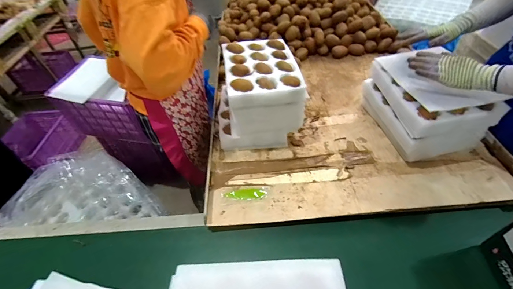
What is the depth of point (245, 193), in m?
0.749
